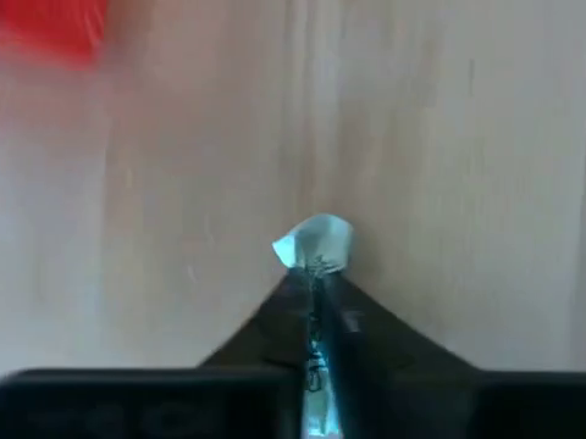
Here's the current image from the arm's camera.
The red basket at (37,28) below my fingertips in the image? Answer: No.
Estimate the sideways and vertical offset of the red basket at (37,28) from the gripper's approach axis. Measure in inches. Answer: 3.0in left; 2.7in up.
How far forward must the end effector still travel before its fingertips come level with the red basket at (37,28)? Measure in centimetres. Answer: 2.0cm.
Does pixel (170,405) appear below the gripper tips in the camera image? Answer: Yes.
